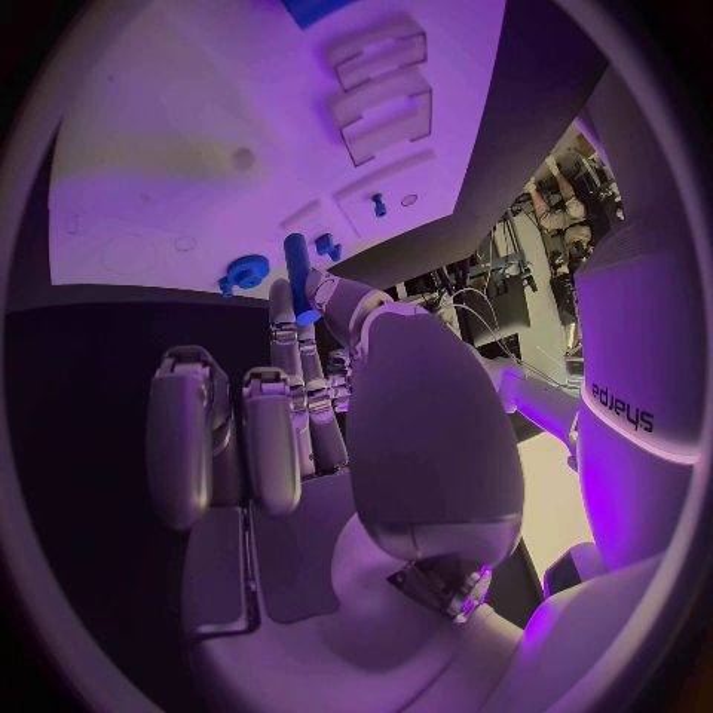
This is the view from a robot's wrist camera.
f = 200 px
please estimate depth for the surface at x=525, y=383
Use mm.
387 millimeters
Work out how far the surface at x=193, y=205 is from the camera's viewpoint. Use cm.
12 centimeters
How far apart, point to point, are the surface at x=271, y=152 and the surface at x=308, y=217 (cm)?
9 centimeters
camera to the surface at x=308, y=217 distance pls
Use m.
0.20 meters
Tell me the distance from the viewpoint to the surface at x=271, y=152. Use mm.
111 millimeters
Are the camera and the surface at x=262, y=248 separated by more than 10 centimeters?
yep
